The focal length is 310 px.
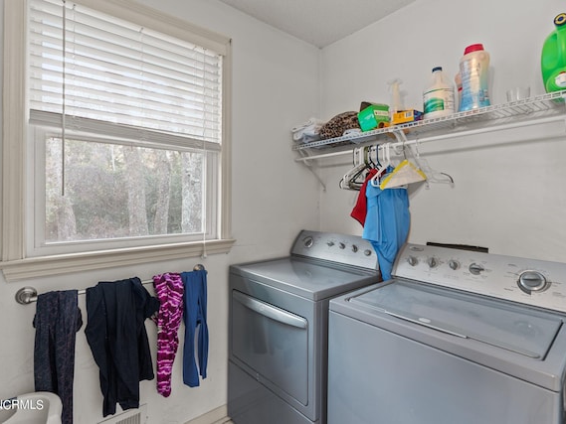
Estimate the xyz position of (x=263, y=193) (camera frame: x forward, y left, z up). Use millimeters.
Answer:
(2018, 134, 126)

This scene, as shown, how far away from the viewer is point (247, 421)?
170cm

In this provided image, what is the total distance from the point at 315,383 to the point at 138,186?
4.20 feet

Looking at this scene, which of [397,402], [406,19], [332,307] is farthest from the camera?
[406,19]

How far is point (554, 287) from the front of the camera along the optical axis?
1.21 metres

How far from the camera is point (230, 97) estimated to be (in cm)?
182

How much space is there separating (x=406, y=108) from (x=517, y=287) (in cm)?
110

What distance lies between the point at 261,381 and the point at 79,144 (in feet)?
4.87

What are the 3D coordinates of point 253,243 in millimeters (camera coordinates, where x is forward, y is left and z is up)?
(1974, 196, -205)

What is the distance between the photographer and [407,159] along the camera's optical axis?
1.81 metres

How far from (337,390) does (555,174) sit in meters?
1.31

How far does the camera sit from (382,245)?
5.36 ft

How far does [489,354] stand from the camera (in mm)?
885

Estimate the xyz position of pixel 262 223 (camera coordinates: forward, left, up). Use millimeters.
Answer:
(2020, 141, -78)

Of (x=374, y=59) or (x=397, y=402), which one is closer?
(x=397, y=402)

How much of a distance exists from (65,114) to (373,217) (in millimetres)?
1524

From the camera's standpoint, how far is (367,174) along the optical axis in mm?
1857

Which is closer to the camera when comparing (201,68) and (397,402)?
(397,402)

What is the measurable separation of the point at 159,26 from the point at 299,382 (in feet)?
6.12

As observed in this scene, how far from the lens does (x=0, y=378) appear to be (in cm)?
118

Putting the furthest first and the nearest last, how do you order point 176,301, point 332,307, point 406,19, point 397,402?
point 406,19 → point 176,301 → point 332,307 → point 397,402

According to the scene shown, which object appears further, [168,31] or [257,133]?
[257,133]

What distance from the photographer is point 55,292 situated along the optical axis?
49.5 inches
